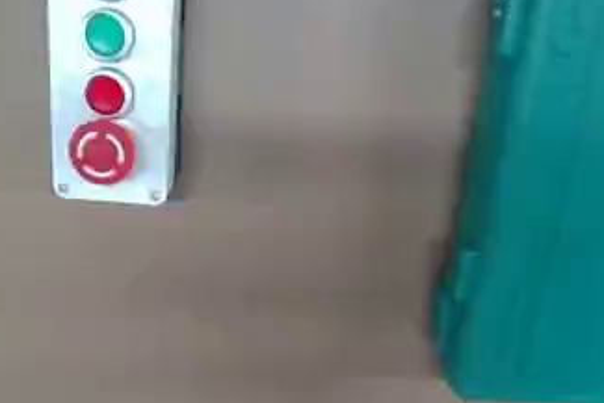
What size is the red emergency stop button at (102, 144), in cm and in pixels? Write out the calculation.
True span: about 3.8 cm
Endpoints: (102, 119), (102, 184)
Span in pixels = 184 - 119 = 65 px
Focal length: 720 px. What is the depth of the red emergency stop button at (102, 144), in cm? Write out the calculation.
Depth = focal length * true span / span in pixels = 720 * 3.8 / 65 = 42.1 cm
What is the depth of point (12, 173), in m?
0.515
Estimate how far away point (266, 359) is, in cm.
57.3
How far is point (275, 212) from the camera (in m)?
0.526
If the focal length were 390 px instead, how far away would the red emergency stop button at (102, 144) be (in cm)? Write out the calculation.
Depth = focal length * true span / span in pixels = 390 * 3.8 / 65 = 22.8 cm
